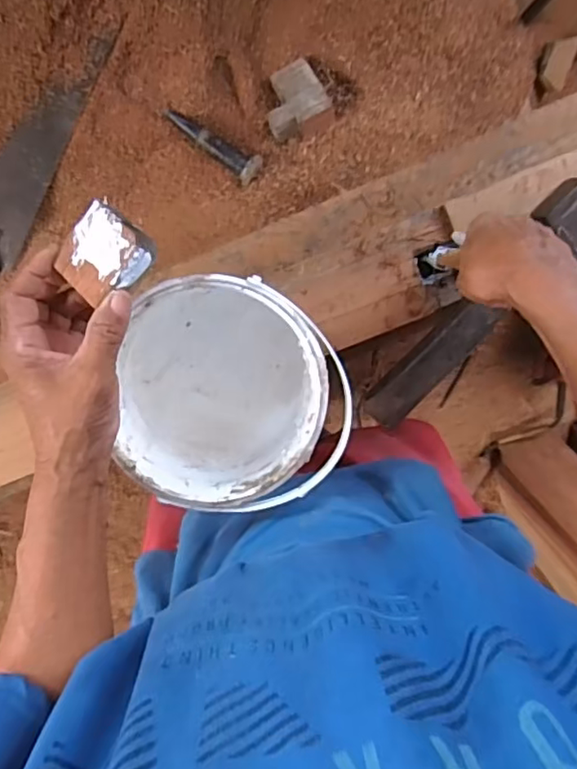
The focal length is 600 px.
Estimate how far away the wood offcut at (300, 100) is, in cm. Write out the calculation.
Edge pixels: (275, 71), (313, 133)
True size ≈ 10.9 cm
Apparent size = √((313 - 275)² + (133 - 71)²) = 73 px
Distance from the camera = focal length · true size / apparent size = 600 · 10.9 / 73 = 89.6 cm
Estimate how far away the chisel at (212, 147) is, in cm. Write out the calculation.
Edge pixels: (170, 108), (255, 179)
True size ≈ 16.4 cm
Apparent size = √((255 - 170)² + (179 - 108)²) = 111 px
Distance from the camera = focal length · true size / apparent size = 600 · 16.4 / 111 = 88.6 cm
